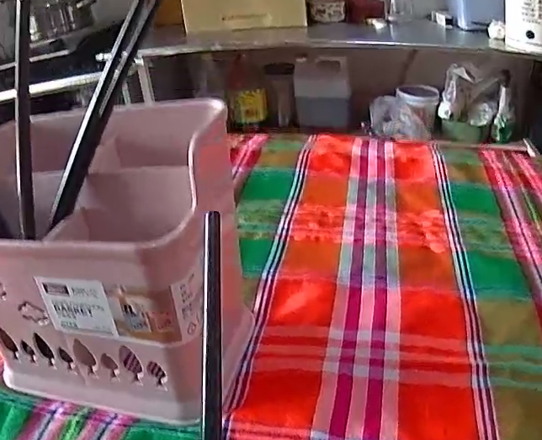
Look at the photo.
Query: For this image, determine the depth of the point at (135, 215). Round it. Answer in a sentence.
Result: The camera sees the point at (135, 215) at a depth of 25 cm.
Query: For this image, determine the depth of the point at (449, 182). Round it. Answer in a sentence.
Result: The camera sees the point at (449, 182) at a depth of 47 cm.
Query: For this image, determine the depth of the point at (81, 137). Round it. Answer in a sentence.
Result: The camera sees the point at (81, 137) at a depth of 23 cm.
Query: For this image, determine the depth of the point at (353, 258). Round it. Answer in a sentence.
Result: The camera sees the point at (353, 258) at a depth of 37 cm.
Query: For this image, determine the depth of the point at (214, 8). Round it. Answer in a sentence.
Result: The camera sees the point at (214, 8) at a depth of 126 cm.
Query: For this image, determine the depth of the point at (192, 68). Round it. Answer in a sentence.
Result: The camera sees the point at (192, 68) at a depth of 145 cm.
